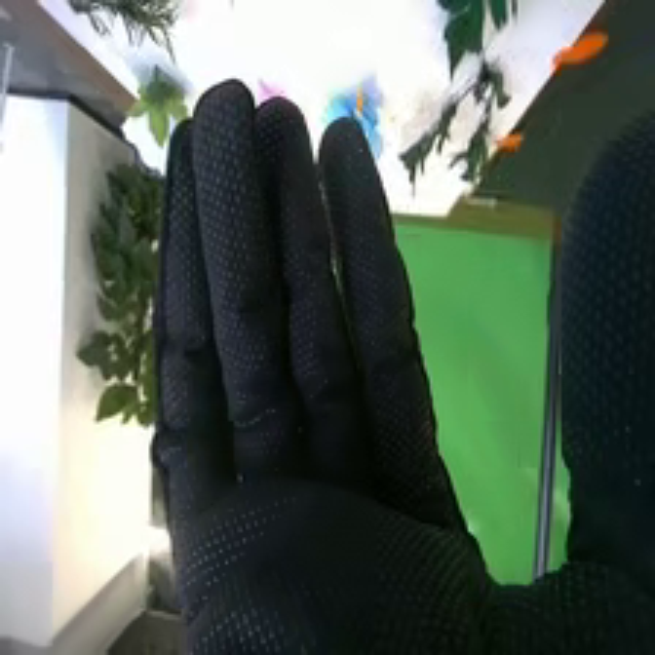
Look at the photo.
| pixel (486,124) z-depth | 23.4 centimeters |
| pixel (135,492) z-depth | 313.1 centimeters |
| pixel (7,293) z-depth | 237.3 centimeters |
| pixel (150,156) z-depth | 23.6 centimeters |
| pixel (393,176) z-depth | 34.1 centimeters |
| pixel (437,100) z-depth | 22.0 centimeters |
